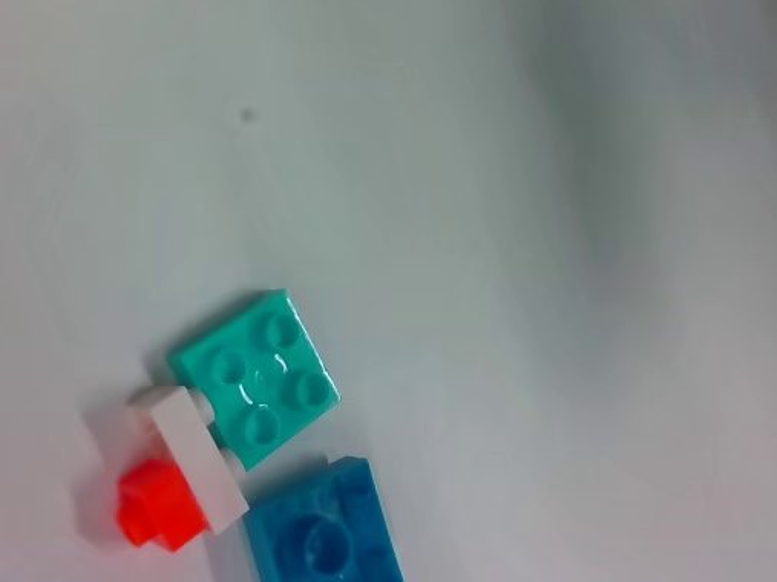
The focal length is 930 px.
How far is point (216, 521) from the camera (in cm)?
20.1
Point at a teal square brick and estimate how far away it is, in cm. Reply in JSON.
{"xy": [258, 377], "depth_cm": 21.2}
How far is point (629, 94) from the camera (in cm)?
30.2
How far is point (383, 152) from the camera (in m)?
0.25
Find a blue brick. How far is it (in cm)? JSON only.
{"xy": [327, 544], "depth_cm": 21.7}
